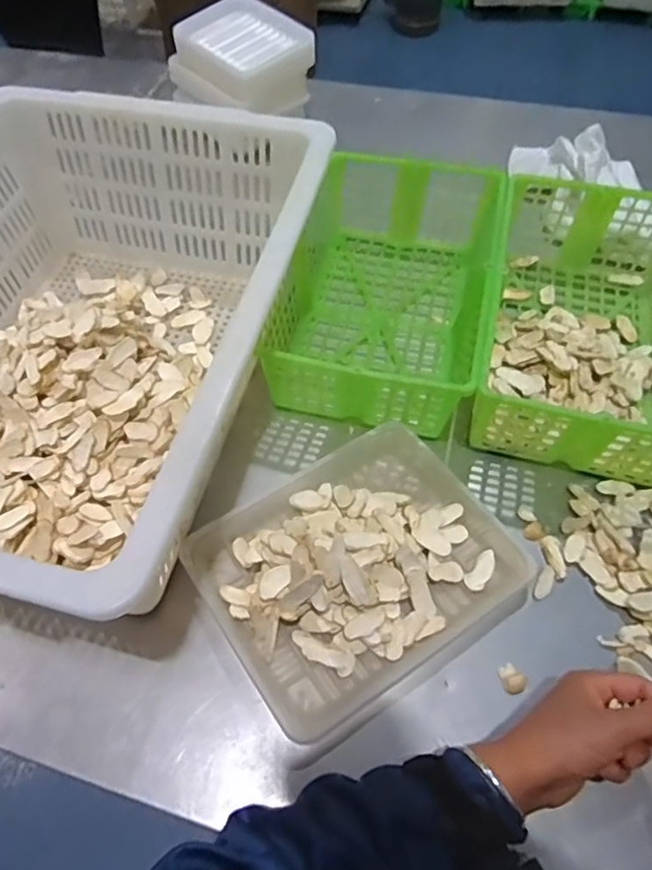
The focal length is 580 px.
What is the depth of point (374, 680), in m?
0.48
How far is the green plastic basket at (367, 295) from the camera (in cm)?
64.7
